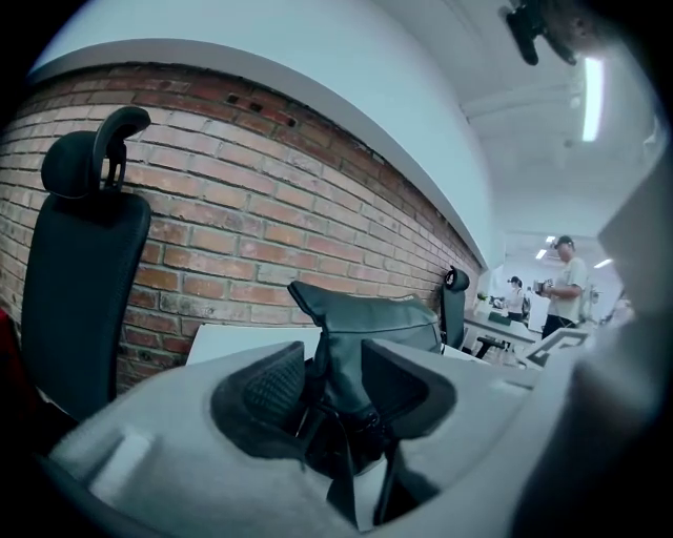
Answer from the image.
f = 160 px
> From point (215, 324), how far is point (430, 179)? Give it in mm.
around 924 mm
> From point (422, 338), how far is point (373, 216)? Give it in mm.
around 490 mm
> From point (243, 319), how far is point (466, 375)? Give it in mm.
around 473 mm
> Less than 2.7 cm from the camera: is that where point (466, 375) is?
no
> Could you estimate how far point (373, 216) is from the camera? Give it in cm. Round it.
around 60 cm
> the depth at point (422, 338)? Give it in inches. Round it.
around 9 in
